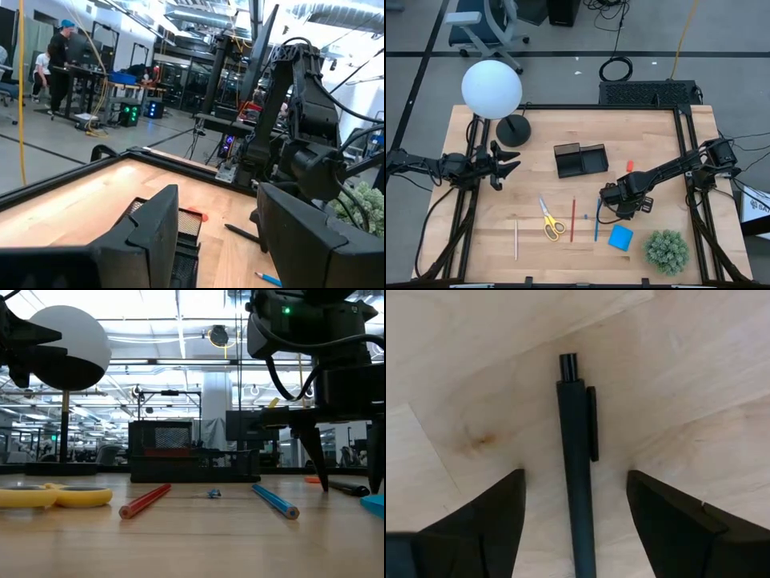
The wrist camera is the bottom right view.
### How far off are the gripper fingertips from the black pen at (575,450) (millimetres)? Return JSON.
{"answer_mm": 17}

